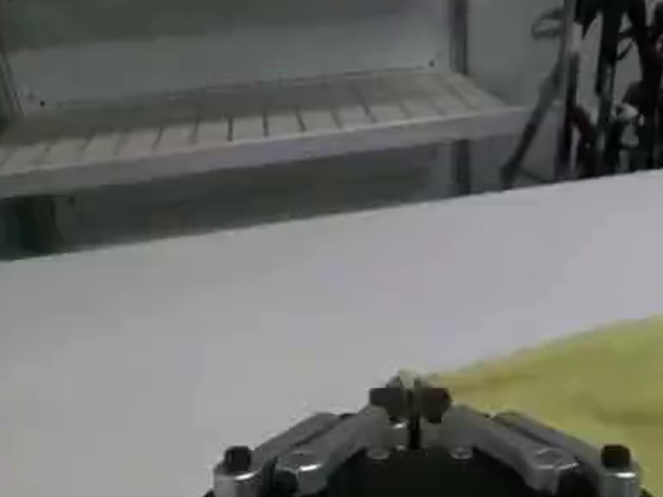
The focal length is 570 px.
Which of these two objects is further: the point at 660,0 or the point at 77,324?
the point at 660,0

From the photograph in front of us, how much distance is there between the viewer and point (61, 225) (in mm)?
1247

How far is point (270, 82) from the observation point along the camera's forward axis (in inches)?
48.07

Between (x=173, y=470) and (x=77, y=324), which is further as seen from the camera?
(x=77, y=324)

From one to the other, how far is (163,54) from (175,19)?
0.235 feet

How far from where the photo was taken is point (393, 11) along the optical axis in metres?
1.194

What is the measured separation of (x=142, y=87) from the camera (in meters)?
1.187

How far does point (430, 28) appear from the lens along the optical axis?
47.97 inches

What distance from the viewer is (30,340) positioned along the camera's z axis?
0.358m

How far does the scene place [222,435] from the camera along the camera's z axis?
0.271 metres

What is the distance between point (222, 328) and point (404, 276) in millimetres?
123

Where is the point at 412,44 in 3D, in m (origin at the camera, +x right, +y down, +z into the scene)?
(0.177, -0.441, 1.229)

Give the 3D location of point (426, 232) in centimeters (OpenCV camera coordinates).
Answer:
(7.3, -1.2, 43.5)

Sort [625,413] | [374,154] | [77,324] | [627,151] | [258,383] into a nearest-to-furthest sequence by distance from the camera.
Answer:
[625,413]
[258,383]
[77,324]
[627,151]
[374,154]

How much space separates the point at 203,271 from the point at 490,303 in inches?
7.98

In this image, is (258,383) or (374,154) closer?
(258,383)

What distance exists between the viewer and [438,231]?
0.436 metres

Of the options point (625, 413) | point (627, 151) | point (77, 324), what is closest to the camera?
point (625, 413)

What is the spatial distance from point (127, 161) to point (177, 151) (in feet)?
0.239

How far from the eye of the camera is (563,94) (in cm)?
82.0

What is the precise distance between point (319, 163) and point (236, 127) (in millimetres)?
344

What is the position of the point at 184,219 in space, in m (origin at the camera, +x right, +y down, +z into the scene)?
(-0.319, -0.064, 1.278)

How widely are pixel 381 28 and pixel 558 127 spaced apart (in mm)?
512
